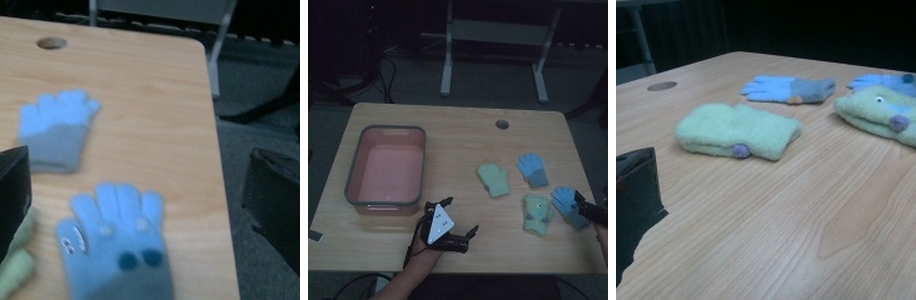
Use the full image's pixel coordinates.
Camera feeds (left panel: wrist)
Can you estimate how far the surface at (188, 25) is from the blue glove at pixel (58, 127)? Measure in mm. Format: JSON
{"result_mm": 1918}
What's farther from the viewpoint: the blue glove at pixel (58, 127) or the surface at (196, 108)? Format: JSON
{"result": "surface at (196, 108)"}
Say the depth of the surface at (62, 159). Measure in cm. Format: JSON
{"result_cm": 23.4}
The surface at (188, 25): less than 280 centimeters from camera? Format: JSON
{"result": true}
